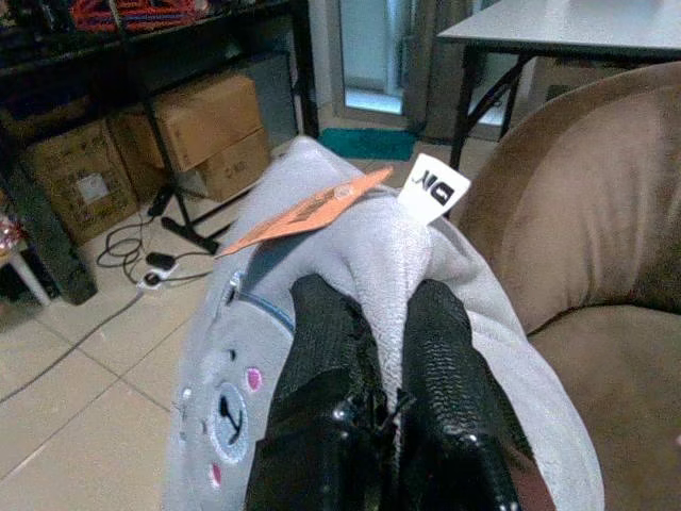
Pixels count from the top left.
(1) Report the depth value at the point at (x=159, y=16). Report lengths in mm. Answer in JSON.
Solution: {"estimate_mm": 1143}
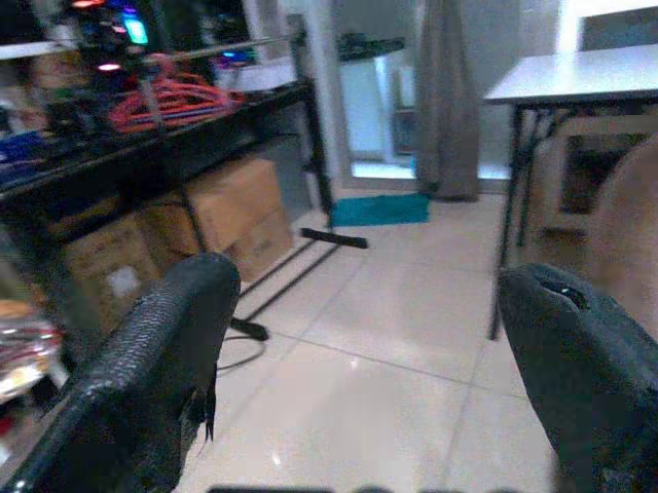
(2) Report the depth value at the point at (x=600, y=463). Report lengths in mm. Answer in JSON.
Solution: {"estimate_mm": 69}
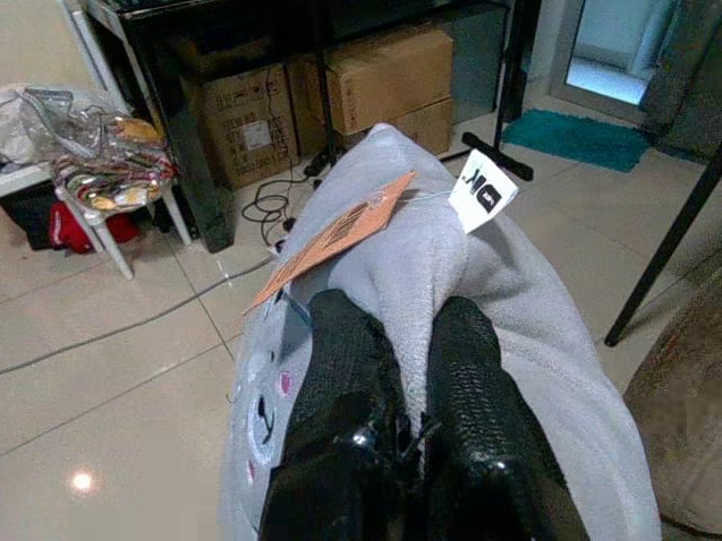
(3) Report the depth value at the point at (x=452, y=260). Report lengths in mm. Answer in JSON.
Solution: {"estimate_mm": 84}
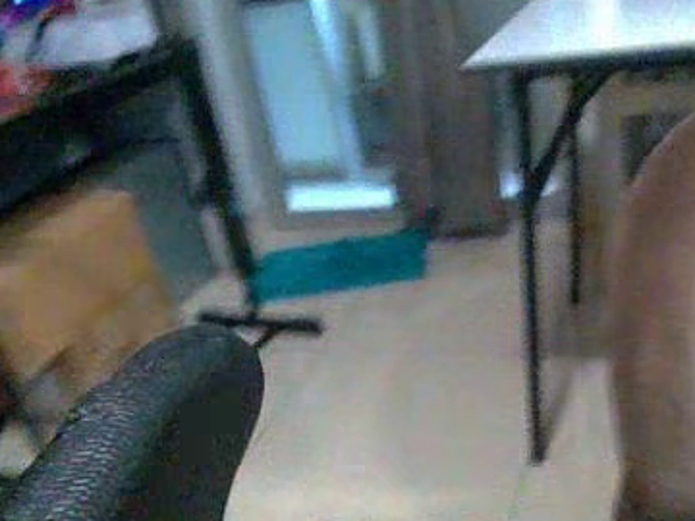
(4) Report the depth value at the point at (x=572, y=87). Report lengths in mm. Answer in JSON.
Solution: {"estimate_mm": 1261}
